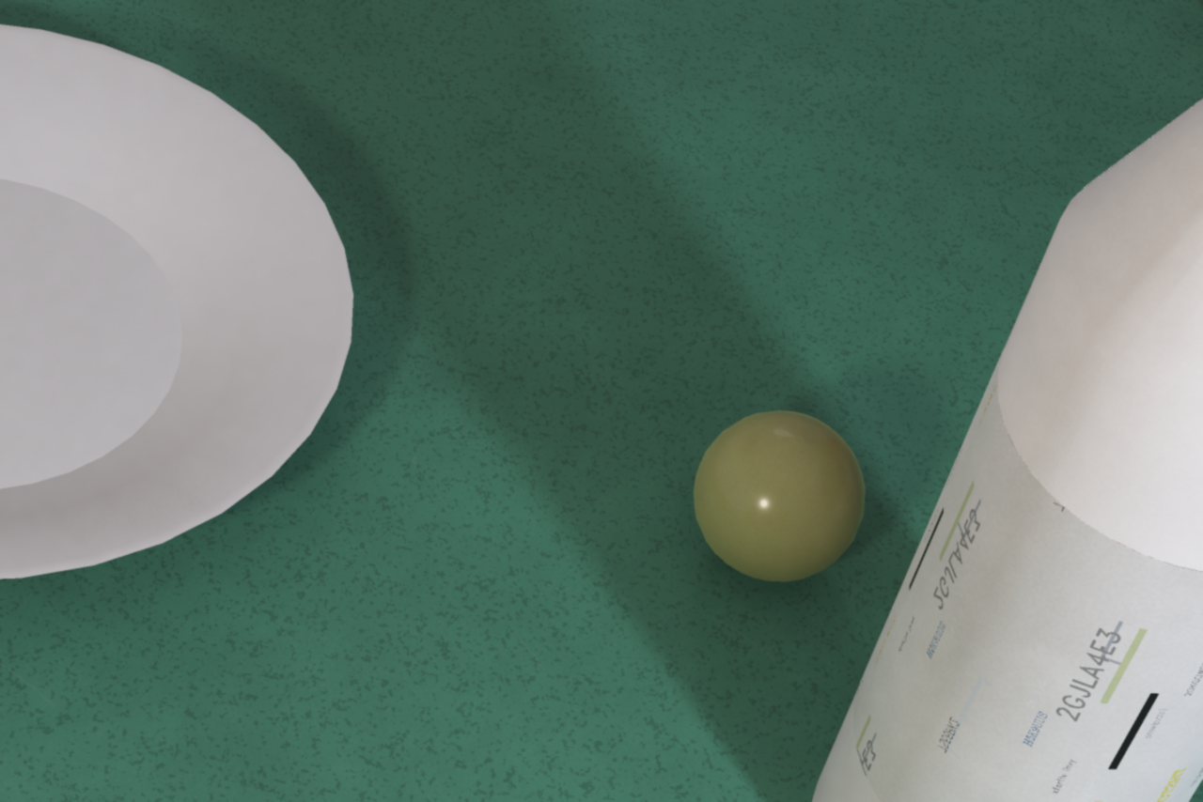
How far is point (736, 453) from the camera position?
0.655 m

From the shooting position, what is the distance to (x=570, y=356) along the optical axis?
2.358 feet

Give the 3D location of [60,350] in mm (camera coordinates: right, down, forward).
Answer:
(-137, -13, 680)

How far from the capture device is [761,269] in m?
0.757

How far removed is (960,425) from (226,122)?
0.708 feet

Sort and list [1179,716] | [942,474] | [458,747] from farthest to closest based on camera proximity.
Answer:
[942,474] → [458,747] → [1179,716]

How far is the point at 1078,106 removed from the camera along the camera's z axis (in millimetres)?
835

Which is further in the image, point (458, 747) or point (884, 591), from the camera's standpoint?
point (884, 591)

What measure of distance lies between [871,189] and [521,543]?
184mm

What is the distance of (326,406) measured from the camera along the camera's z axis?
659 mm

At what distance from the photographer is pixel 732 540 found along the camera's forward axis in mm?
655

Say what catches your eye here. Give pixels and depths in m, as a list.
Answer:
- ball (779, 496): 0.647 m

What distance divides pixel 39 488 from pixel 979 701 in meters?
0.239

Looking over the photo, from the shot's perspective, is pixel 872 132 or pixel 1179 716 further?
pixel 872 132

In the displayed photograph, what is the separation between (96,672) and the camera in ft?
2.033

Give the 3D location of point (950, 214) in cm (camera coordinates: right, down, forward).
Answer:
(10.3, -5.5, 78.9)

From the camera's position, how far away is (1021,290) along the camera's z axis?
0.771 meters

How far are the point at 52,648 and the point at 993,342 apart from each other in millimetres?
283
